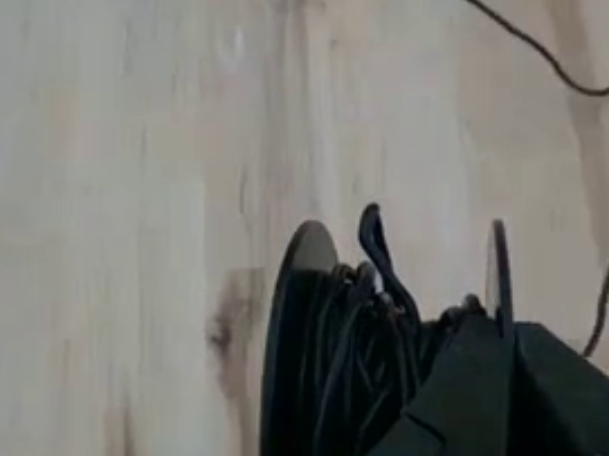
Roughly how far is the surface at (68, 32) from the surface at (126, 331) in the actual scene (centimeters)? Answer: My estimate is 11.1 centimeters.
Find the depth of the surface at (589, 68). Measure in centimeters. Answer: About 26.4 centimeters from the camera.
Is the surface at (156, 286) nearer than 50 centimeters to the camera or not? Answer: Yes.
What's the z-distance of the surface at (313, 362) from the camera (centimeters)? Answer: The surface at (313, 362) sits about 12.0 centimeters away.
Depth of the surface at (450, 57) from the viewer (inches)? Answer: Roughly 10.5 inches from the viewpoint.
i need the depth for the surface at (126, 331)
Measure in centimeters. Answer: I'd say 23.2 centimeters.
